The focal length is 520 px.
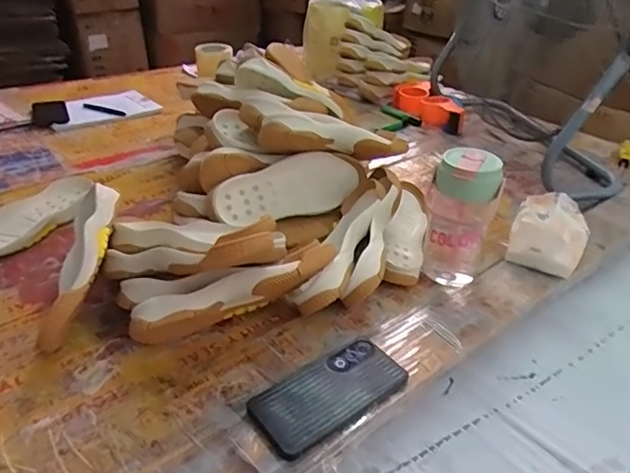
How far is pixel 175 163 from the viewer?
3.411 feet

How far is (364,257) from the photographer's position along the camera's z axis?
2.207ft

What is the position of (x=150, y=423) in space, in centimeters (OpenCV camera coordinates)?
(-16.7, 19.1, 53.0)

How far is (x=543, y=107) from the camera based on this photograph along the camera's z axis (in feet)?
6.68

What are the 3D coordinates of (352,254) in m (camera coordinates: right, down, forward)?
(0.050, 0.024, 0.682)

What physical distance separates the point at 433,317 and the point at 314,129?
311mm

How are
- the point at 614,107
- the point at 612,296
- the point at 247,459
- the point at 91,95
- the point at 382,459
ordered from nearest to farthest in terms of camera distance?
the point at 247,459, the point at 382,459, the point at 612,296, the point at 91,95, the point at 614,107

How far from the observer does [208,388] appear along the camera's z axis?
1.877ft

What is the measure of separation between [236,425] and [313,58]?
129.3cm

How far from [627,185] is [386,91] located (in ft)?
2.23

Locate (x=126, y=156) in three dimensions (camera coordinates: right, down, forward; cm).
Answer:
(-40.7, -17.2, 112.2)

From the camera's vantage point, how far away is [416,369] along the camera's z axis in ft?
1.96

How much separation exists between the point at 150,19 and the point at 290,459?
2.66m

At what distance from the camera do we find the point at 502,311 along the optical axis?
2.283ft

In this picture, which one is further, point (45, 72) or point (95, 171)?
point (45, 72)

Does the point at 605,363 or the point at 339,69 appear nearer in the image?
the point at 605,363

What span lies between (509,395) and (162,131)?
1.02 metres

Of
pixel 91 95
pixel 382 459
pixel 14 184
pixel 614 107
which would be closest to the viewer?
pixel 382 459

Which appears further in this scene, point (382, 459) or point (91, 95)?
point (91, 95)

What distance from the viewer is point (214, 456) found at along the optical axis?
1.643 feet

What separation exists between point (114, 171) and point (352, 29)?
77.2 centimetres

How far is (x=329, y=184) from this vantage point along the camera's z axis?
2.715ft

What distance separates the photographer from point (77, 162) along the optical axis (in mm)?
1097
